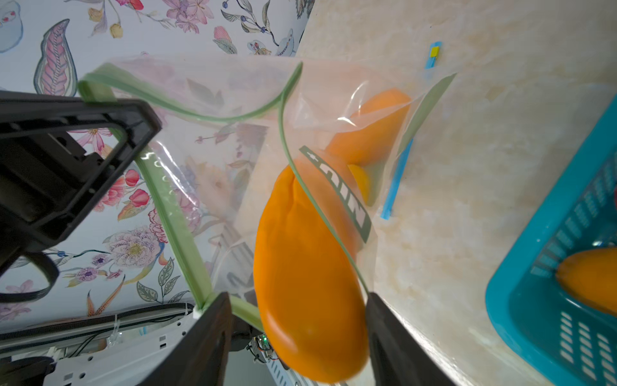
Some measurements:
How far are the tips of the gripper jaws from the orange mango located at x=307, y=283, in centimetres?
1.0 centimeters
